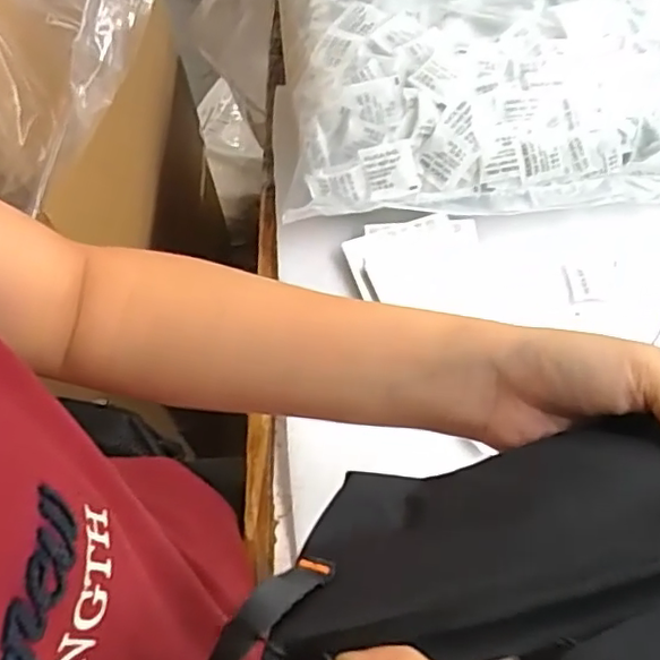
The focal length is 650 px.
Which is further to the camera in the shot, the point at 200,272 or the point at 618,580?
the point at 200,272

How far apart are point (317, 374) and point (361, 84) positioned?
29.4 centimetres

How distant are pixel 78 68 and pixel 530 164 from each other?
32.9 cm

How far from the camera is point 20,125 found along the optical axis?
0.421m

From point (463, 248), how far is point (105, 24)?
0.301 meters

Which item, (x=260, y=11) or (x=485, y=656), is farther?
(x=260, y=11)

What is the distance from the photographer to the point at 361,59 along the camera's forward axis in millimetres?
512

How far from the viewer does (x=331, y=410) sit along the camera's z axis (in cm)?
31.3

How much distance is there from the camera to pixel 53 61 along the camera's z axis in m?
0.418

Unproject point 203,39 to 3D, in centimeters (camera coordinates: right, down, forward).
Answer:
(-22.4, -51.7, 114.2)

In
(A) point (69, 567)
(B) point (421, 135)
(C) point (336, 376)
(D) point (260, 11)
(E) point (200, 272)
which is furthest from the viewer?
(D) point (260, 11)

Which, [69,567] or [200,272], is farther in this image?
[200,272]

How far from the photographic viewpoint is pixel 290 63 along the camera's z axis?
0.569 m

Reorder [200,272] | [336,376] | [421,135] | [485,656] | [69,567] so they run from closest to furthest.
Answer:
[485,656] < [69,567] < [336,376] < [200,272] < [421,135]

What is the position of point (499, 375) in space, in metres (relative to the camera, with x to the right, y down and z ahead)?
(0.072, 0.019, 0.271)

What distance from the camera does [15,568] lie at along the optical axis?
0.202 meters

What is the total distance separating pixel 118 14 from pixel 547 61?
323mm

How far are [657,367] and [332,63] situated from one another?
38.5cm

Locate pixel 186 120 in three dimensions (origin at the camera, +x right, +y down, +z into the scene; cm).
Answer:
(-21.9, -32.2, 100.1)

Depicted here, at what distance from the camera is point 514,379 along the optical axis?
267mm

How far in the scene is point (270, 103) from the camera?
0.613 m

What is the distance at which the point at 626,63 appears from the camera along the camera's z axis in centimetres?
49.8

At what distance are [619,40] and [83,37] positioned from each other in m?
0.410
